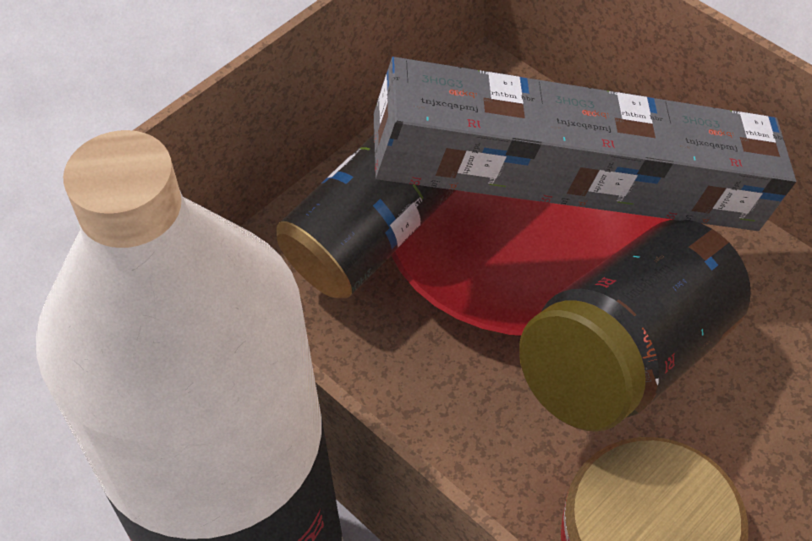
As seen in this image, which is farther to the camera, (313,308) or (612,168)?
(313,308)

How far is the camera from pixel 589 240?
27.35 inches

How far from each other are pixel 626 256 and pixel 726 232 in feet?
0.50

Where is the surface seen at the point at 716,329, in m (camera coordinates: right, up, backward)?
(0.147, -0.028, -0.573)

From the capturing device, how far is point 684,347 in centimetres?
55.1

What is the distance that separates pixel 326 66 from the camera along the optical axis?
682 millimetres

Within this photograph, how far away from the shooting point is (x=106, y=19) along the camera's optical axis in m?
0.82

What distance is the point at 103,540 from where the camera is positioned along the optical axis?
0.60m

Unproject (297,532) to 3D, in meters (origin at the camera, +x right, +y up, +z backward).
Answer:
(-0.042, -0.102, -0.473)

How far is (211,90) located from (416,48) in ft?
0.55

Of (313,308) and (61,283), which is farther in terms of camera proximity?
(313,308)

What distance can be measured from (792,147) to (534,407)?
0.20 m

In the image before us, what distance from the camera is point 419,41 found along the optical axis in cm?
74.2

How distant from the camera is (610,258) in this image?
1.905 ft

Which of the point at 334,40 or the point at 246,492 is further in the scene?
the point at 334,40

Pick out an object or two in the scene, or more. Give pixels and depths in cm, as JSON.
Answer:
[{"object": "jar", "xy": [634, 325], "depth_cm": 53.2}]

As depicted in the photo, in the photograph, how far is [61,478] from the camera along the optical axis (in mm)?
625

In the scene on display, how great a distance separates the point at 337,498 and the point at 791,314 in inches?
10.57
